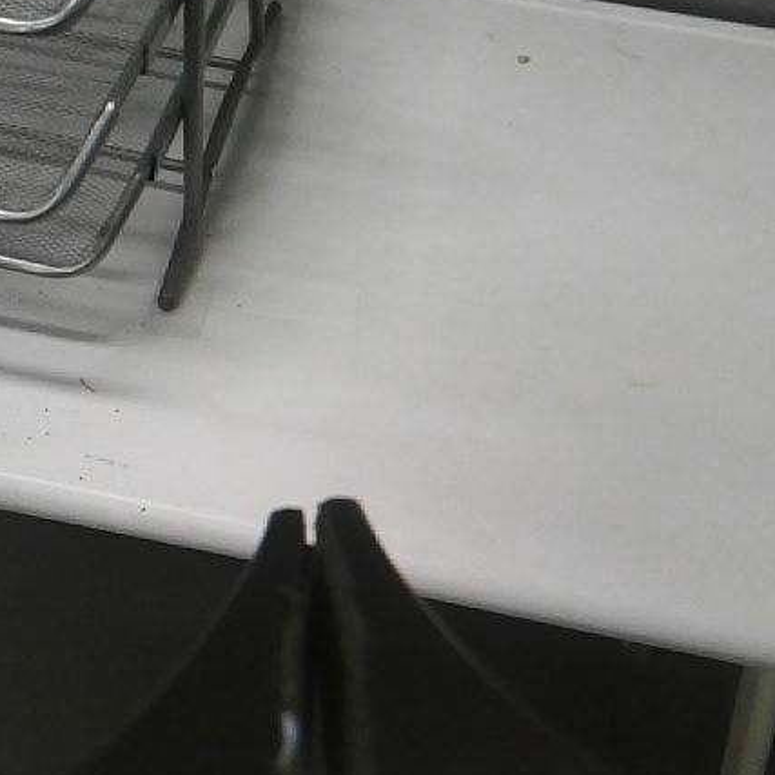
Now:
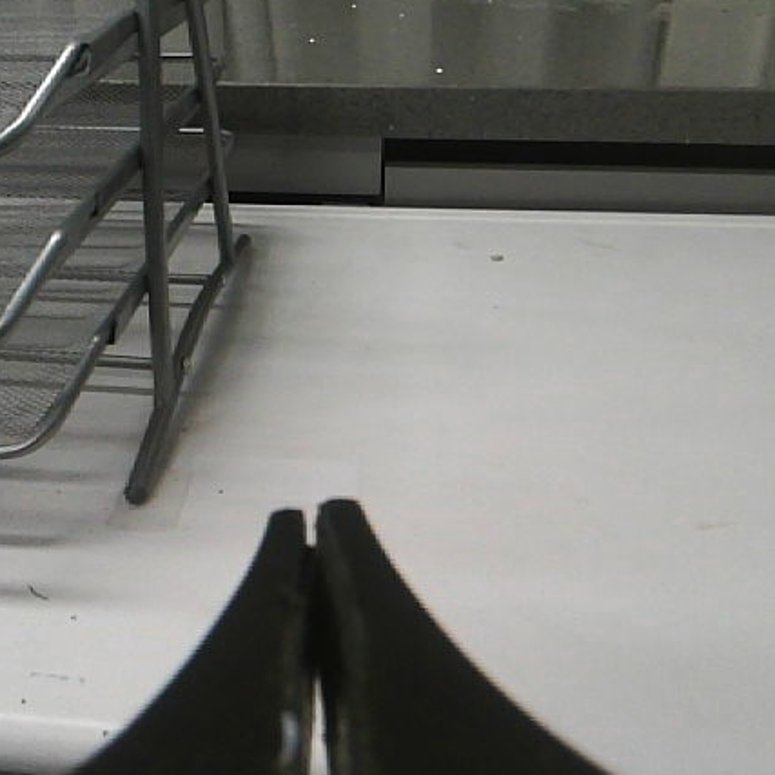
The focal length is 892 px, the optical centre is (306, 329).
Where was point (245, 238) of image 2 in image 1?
[276, 6]
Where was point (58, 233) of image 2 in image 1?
[111, 103]
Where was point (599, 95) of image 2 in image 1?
out of view
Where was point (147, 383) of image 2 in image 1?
[176, 182]
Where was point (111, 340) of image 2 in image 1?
[151, 175]
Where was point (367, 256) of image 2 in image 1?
[396, 41]
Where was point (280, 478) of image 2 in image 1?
[291, 299]
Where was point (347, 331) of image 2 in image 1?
[365, 136]
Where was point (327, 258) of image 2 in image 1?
[356, 39]
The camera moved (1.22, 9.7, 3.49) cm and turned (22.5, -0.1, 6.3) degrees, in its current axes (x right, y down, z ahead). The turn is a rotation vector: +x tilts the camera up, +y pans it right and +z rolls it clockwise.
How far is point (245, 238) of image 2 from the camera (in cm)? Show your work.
Same point in image 1: (276, 6)
Lens distortion: small
Without the rotation = (276, 6) rotated by (-22.5, 0.1, -6.3) degrees = (265, 374)
Disparity in y = 374 − 238 = 136 px
Pixels from centre = 374 − 329 = 45 px
Depth = (focal length × move down − pixels from centre × move ahead) ÷ disparity = (892 × 9.7 − 45 × 3.49) ÷ 136 = (8652.4 − 157.05) ÷ 136 = 8495.35 ÷ 136 = 62.5 cm
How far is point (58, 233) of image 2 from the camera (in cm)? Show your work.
Same point in image 1: (111, 103)
Lens distortion: small
Without the rotation = (111, 103) rotated by (-22.5, 0.1, -6.3) degrees = (112, 481)
Disparity in y = 481 − 233 = 248 px
Pixels from centre = 481 − 329 = 152 px
Depth = (focal length × move down − pixels from centre × move ahead) ÷ disparity = (892 × 9.7 − 152 × 3.49) ÷ 248 = (8652.4 − 530.48) ÷ 248 = 8121.92 ÷ 248 = 32.7 cm
